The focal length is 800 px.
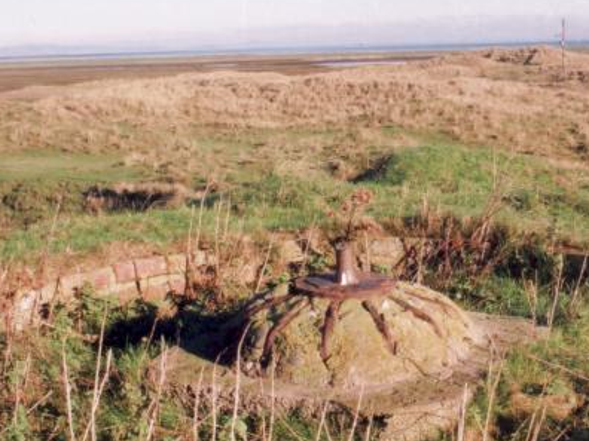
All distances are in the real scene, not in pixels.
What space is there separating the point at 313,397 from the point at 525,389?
130 centimetres

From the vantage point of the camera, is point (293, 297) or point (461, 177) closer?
point (293, 297)

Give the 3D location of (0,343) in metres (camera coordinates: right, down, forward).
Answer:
(-1.88, 0.79, 5.18)

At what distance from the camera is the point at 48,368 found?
16.0 ft

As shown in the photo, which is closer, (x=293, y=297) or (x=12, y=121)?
(x=293, y=297)

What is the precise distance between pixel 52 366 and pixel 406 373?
85.5 inches

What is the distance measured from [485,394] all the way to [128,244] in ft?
11.0

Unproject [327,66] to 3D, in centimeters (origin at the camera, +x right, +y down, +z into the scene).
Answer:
(315, -1445, 7583)

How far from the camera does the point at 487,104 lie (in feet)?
76.8

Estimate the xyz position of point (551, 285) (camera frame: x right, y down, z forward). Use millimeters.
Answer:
(2014, 513, 6239)

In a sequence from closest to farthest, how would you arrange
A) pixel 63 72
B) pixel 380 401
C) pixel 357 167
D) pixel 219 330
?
pixel 380 401, pixel 219 330, pixel 357 167, pixel 63 72

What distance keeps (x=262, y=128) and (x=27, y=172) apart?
7792 millimetres

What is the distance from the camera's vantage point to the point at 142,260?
20.6 ft

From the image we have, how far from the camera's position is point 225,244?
21.3ft

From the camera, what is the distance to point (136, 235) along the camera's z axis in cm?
678

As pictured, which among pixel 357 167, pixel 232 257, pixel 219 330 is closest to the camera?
pixel 219 330

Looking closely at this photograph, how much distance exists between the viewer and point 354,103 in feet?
89.8

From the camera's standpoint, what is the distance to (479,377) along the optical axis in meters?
4.33

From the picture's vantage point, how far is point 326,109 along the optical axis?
26257mm

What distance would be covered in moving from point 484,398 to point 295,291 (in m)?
1.21

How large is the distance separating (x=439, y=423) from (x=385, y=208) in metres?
3.71

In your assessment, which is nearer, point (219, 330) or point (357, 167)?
point (219, 330)

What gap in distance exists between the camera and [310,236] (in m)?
6.41
